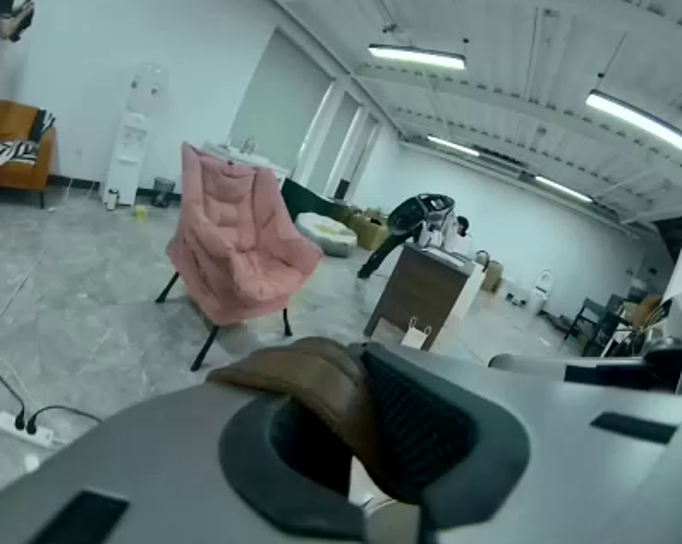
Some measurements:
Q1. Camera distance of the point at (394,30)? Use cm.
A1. Depth: 171.2 cm.

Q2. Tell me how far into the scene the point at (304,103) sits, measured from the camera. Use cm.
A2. It's about 343.0 cm away.

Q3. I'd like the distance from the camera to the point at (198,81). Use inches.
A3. About 81.6 in.

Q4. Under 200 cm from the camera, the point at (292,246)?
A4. yes

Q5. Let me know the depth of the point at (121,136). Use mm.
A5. The camera is 1663 mm from the point at (121,136).

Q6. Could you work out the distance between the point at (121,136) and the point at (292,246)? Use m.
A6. ~1.946 m

